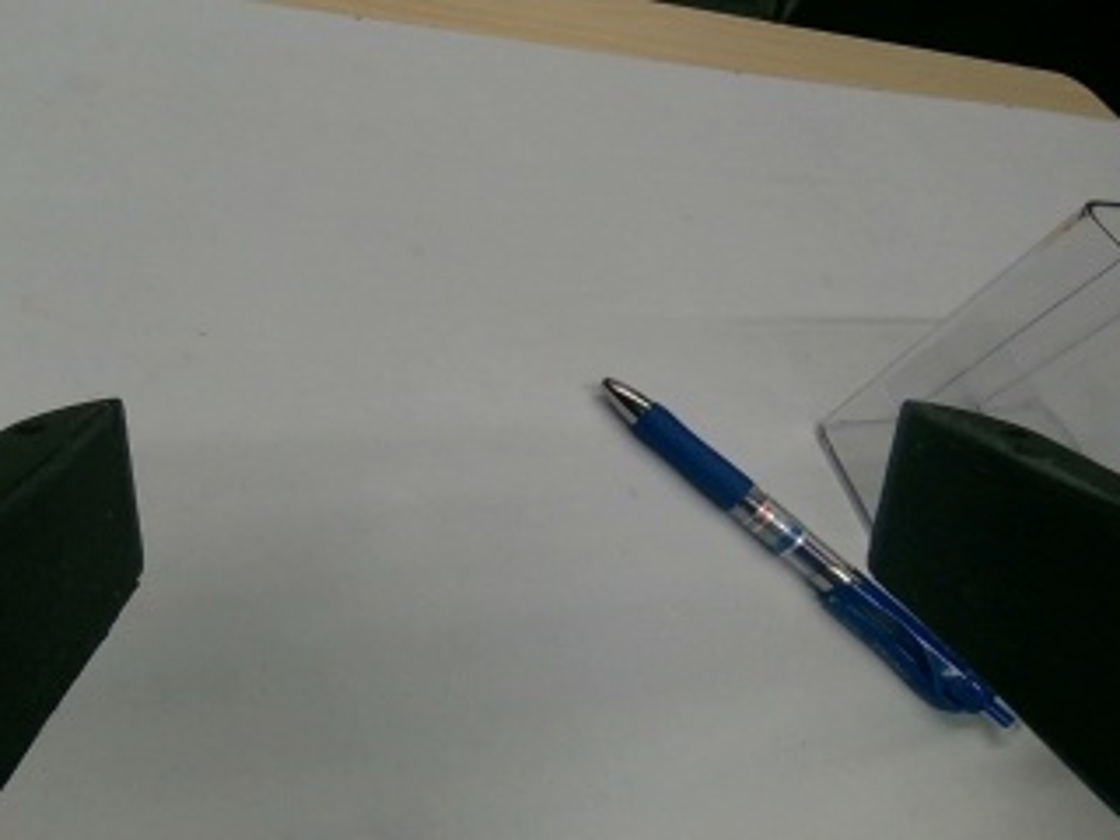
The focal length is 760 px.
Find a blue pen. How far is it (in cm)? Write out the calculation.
Position in the image: (859, 603)
Edge pixels: (619, 381), (980, 713)
Size in the image = √((980 - 619)² + (713 - 381)²) = 490 px
Real size ≈ 13.9 cm
Distance from the camera = focal length × real size / size in the image = 760 × 13.9 / 490 = 21.6 cm
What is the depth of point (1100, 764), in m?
0.068
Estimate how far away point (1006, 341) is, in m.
0.204
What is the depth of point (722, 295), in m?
0.290
